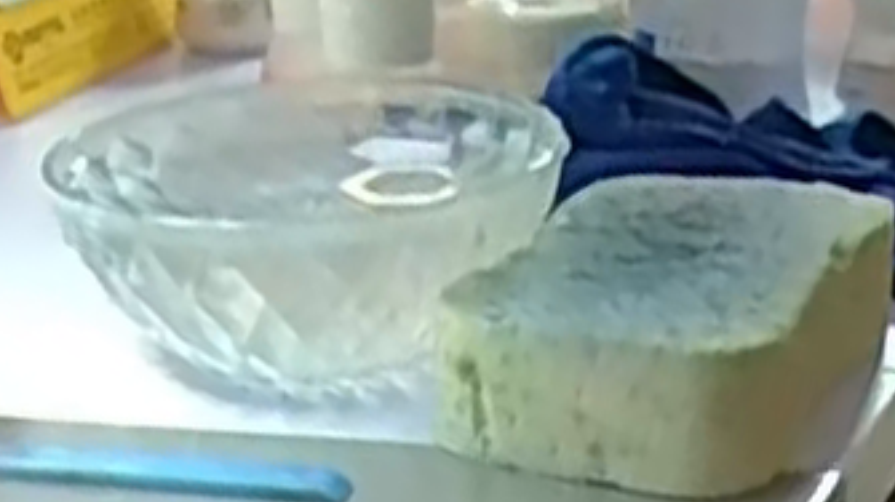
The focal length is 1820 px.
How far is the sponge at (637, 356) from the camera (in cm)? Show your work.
Edge pixels: (437, 337), (886, 337)
Physical size ≈ 10.0 cm
Size in pixels = 886 - 437 = 449 px
Depth = focal length × physical size / size in pixels = 1820 × 10.0 / 449 = 40.5 cm
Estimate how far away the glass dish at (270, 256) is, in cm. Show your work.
Edge pixels: (40, 166), (568, 153)
Physical size ≈ 12.8 cm
Size in pixels = √((568 - 40)² + (166 - 153)²) = 528 px
Depth = focal length × physical size / size in pixels = 1820 × 12.8 / 528 = 44.1 cm
